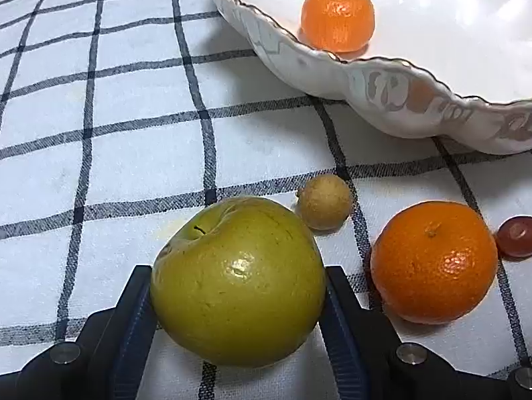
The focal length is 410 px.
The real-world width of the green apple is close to 43mm.
